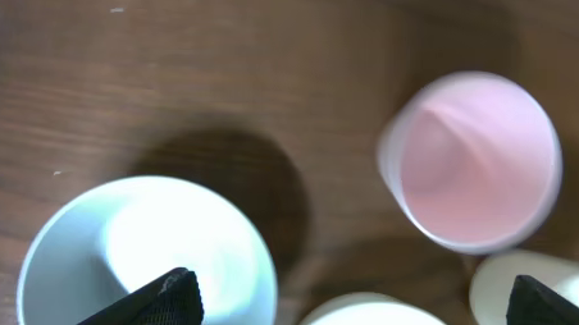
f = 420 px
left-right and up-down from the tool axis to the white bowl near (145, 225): 0.120 m left / 0.067 m down.
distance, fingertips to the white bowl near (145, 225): 0.189 m.
